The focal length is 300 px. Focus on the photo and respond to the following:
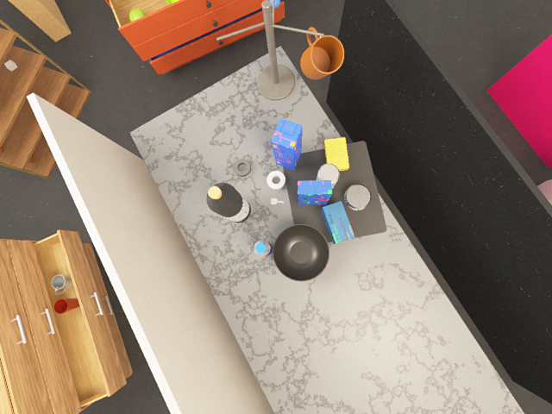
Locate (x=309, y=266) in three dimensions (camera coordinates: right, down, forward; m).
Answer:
(0.110, 0.196, 0.992)

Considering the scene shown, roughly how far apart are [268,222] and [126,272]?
18.34 inches

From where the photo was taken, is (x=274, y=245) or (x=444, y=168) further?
(x=444, y=168)

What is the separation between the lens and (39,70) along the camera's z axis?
162.5cm

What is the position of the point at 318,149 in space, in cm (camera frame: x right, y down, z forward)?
(15.2, -20.4, 106.3)

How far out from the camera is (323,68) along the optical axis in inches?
34.43

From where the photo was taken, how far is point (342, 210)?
0.952m

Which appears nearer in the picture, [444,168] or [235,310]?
[235,310]

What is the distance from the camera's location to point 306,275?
0.962 meters

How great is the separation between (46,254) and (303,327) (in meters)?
1.402

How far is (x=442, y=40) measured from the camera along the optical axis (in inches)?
73.59

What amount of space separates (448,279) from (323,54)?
136.2 cm

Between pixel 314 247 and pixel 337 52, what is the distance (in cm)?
58.9

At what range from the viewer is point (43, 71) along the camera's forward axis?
1.820 m

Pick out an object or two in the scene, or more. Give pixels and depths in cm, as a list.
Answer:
- can (357, 197): 99.1 cm
- box (314, 192): 84.6 cm

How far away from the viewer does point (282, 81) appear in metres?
1.099

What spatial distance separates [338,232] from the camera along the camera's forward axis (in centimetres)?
94.2

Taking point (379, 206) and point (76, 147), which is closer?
point (76, 147)
